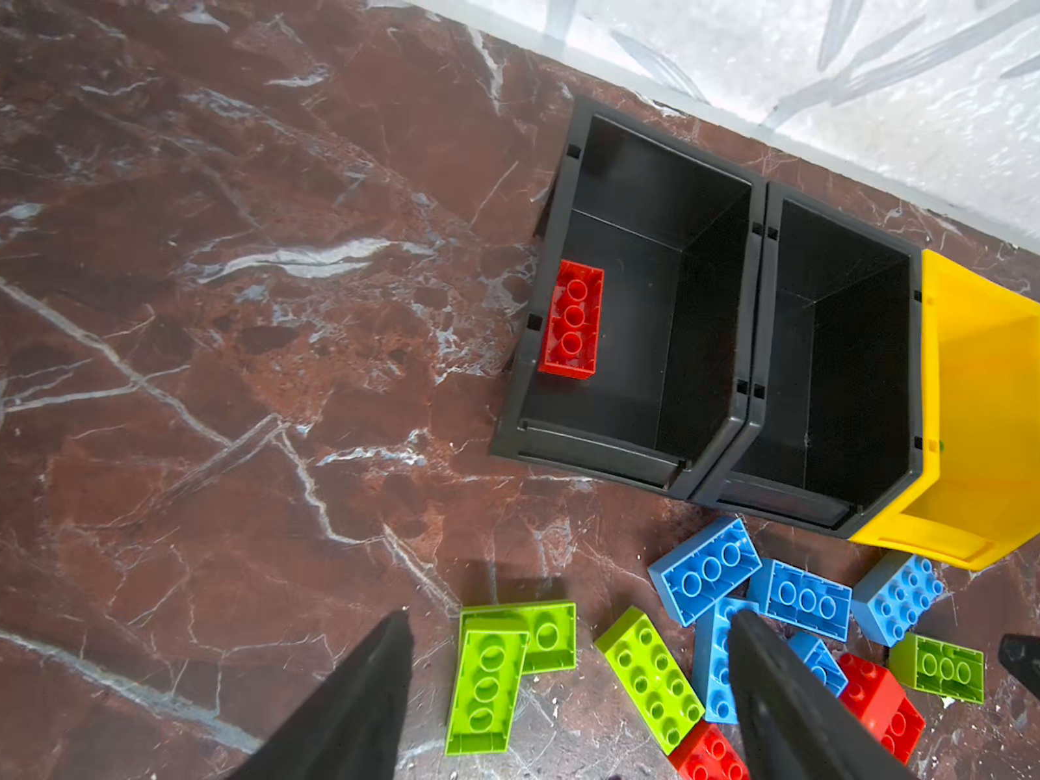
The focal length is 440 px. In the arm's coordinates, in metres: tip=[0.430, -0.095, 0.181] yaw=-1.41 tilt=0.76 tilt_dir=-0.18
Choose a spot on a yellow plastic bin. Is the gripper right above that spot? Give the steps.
Yellow plastic bin: at (983, 499)
Spot straight below the gripper: (483, 554)
Gap right in the image ≈ 0.363 m
Gap up in the image ≈ 0.027 m
Image right, in the arm's axes = (cos(yaw), sin(yaw)) = (cos(-1.41), sin(-1.41)) = (0.160, -0.987)
Image up, in the arm's axes = (-sin(yaw), cos(yaw)) = (0.987, 0.160)
Move = gap right × image right + gap up × image up = 0.363 × (0.160, -0.987) + 0.027 × (0.987, 0.160) = (0.085, -0.354) m
New position = tip + move = (0.430, -0.095) + (0.085, -0.354) = (0.515, -0.449) m
Length of the move = √(0.085² + (-0.354)²) = 0.364 m
Lined up (within 0.02 m)? 0.364 ≥ 0.02, so no
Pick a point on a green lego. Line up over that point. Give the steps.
Green lego: at (493, 640)
Spot straight below the gripper: (483, 554)
Gap right in the image ≈ 0.003 m
Gap up in the image ≈ -0.036 m
Image right, in the arm's axes = (cos(yaw), sin(yaw)) = (cos(-1.41), sin(-1.41)) = (0.160, -0.987)
Image up, in the arm's axes = (-sin(yaw), cos(yaw)) = (0.987, 0.160)
Move = gap right × image right + gap up × image up = 0.003 × (0.160, -0.987) + (-0.036) × (0.987, 0.160) = (-0.035, -0.009) m
New position = tip + move = (0.430, -0.095) + (-0.035, -0.009) = (0.395, -0.104) m
Length of the move = √((-0.035)² + (-0.009)²) = 0.036 m
Lined up to begin with (within 0.02 m)? 0.036 ≥ 0.02, so no
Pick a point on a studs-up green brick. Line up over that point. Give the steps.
Studs-up green brick: at (632, 645)
Spot straight below the gripper: (483, 554)
Gap right in the image ≈ 0.084 m
Gap up in the image ≈ -0.047 m
Image right, in the arm's axes = (cos(yaw), sin(yaw)) = (cos(-1.41), sin(-1.41)) = (0.160, -0.987)
Image up, in the arm's axes = (-sin(yaw), cos(yaw)) = (0.987, 0.160)
Move = gap right × image right + gap up × image up = 0.084 × (0.160, -0.987) + (-0.047) × (0.987, 0.160) = (-0.033, -0.090) m
New position = tip + move = (0.430, -0.095) + (-0.033, -0.090) = (0.397, -0.185) m
Length of the move = √((-0.033)² + (-0.090)²) = 0.096 m
Lined up to begin with (within 0.02 m)? 0.096 ≥ 0.02, so no
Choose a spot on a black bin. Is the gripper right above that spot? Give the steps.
Black bin: at (653, 212)
Spot straight below the gripper: (483, 554)
Gap right in the image ≈ 0.101 m
Gap up in the image ≈ 0.204 m
Image right, in the arm's axes = (cos(yaw), sin(yaw)) = (cos(-1.41), sin(-1.41)) = (0.160, -0.987)
Image up, in the arm's axes = (-sin(yaw), cos(yaw)) = (0.987, 0.160)
Move = gap right × image right + gap up × image up = 0.101 × (0.160, -0.987) + 0.204 × (0.987, 0.160) = (0.218, -0.067) m
New position = tip + move = (0.430, -0.095) + (0.218, -0.067) = (0.648, -0.162) m
Length of the move = √(0.218² + (-0.067)²) = 0.228 m
Lined up (within 0.02 m)? 0.228 ≥ 0.02, so no
